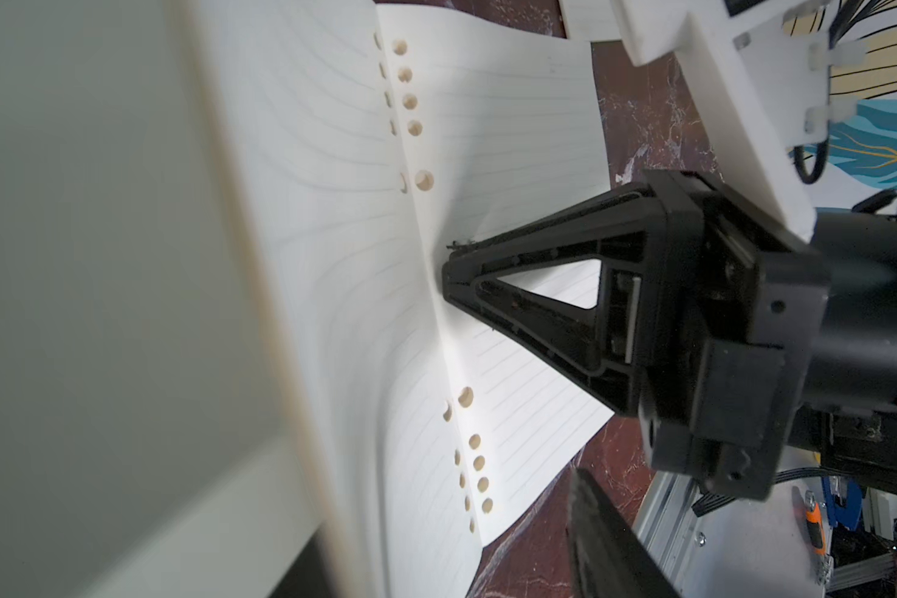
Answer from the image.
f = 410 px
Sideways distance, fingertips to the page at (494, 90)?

1.2 centimeters to the right

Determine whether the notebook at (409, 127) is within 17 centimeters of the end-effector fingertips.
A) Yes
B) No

A

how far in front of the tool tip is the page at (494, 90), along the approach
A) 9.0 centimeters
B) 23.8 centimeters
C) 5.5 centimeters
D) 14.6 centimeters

D

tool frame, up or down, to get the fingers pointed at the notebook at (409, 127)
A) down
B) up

B

